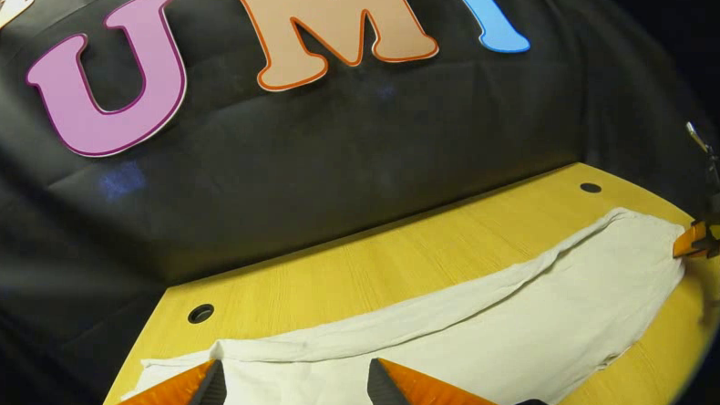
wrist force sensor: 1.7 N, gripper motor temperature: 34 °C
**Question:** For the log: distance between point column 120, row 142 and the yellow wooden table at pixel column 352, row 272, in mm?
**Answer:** The distance is about 468 mm.

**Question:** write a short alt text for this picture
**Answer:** orange-tipped robot grippers around a long pale cloth on a wooden table, with big colorful letters on a black backdrop behind.

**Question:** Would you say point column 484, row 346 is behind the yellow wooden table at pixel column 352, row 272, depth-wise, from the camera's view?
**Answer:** no

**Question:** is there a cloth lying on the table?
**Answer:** yes, there is

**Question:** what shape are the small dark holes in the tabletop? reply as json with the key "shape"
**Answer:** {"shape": "round"}

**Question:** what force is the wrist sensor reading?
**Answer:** 1.7 N

